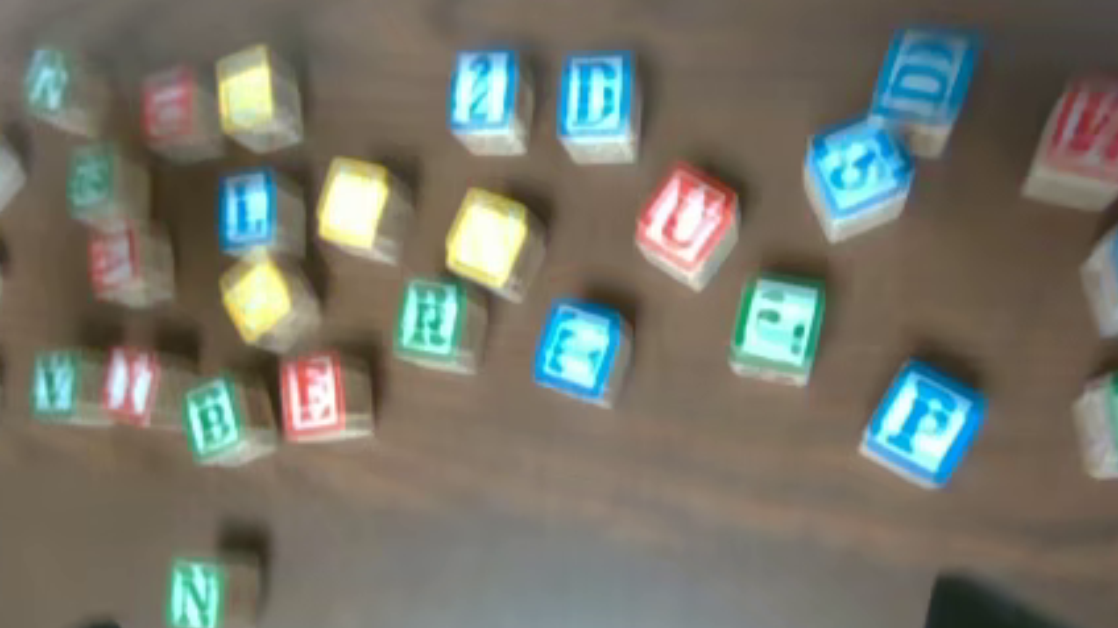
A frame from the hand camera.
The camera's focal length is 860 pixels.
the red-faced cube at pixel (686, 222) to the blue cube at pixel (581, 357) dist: 0.07 m.
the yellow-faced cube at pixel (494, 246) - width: 0.04 m.
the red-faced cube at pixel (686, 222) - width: 0.04 m.
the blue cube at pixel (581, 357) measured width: 0.04 m.
